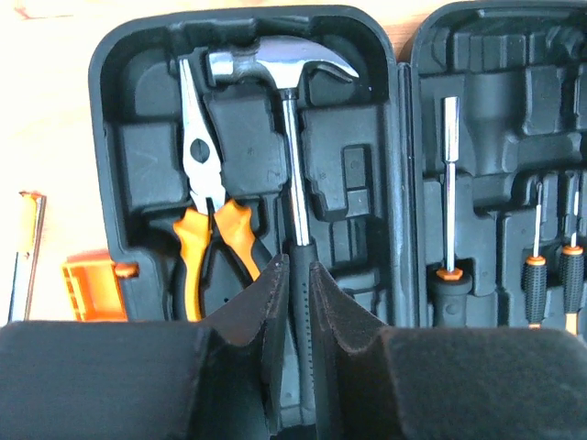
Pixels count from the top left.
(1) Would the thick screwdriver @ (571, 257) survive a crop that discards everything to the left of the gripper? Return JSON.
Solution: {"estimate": "yes"}
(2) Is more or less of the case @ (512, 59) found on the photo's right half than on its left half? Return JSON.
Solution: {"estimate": "more"}
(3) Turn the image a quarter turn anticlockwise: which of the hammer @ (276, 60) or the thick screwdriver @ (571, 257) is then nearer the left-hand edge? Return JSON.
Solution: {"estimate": "the hammer"}
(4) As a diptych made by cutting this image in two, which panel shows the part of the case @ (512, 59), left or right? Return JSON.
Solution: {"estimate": "right"}
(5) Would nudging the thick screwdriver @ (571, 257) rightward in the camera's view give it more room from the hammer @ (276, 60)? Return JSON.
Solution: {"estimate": "yes"}
